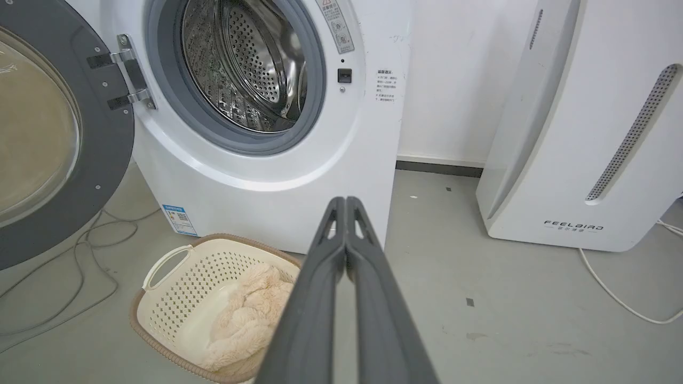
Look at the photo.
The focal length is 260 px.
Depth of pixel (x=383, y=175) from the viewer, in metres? Its depth is about 0.496 metres.
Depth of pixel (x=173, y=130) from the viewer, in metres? Its depth is about 0.563 metres.
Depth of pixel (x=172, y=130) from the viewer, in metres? Its depth is about 0.563 metres.
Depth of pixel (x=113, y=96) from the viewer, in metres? Its depth is about 0.462 metres.
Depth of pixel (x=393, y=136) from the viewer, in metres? Its depth is about 0.444 metres.
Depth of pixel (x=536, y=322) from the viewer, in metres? Its depth is about 0.567 metres.
